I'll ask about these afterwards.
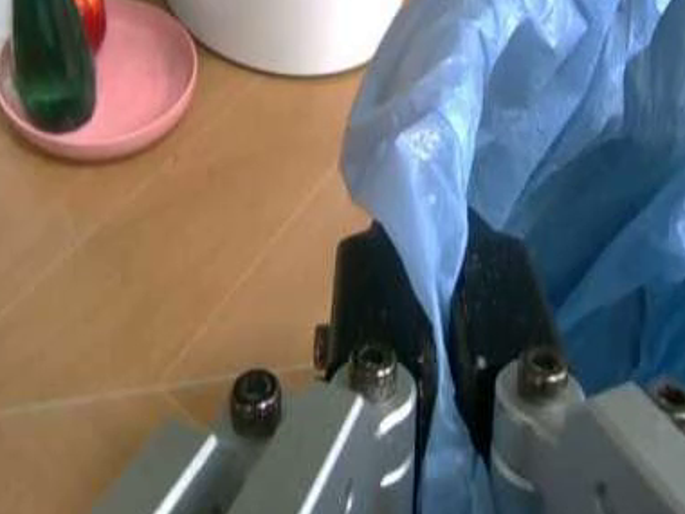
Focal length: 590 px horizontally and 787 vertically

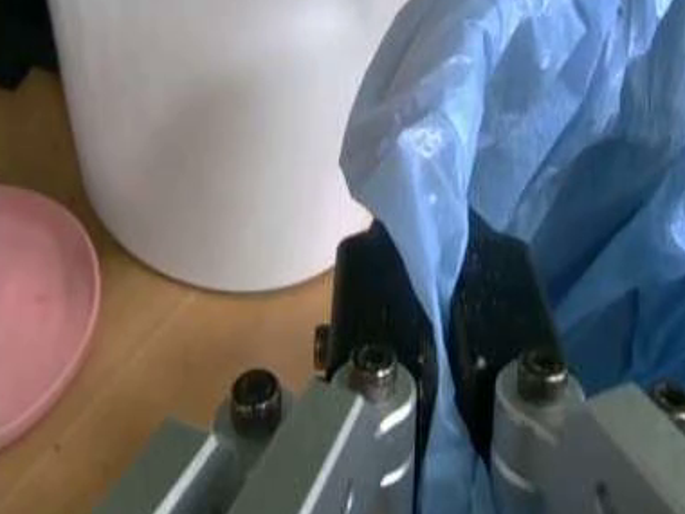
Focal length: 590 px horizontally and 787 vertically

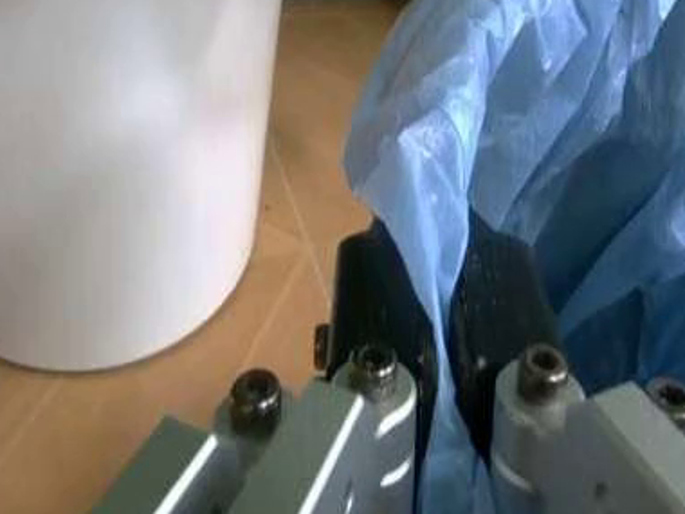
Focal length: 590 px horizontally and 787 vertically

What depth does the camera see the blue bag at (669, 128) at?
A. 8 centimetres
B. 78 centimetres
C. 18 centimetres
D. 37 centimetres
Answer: C
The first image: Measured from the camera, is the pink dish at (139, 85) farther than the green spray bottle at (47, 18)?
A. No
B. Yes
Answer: B
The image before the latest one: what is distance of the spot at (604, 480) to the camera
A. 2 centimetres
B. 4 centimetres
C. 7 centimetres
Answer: C
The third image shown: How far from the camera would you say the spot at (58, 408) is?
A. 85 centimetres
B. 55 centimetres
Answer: B
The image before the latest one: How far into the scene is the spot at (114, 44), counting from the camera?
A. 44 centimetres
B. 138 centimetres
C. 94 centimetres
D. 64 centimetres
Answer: A
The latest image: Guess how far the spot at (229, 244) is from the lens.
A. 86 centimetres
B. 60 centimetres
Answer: B
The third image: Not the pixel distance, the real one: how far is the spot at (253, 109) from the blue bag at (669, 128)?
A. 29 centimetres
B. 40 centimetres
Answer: B
